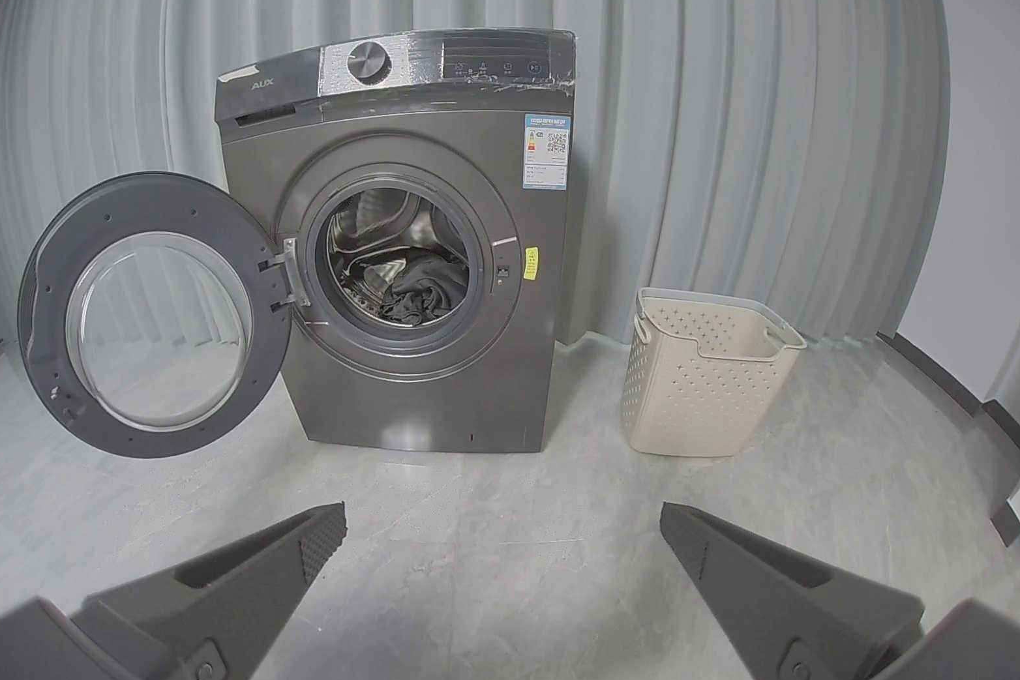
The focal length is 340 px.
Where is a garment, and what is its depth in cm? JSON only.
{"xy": [430, 287], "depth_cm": 70.2}
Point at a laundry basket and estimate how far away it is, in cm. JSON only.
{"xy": [709, 360], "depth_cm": 62.7}
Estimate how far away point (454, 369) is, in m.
0.66
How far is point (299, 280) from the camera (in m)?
0.57
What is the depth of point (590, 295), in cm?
117.2
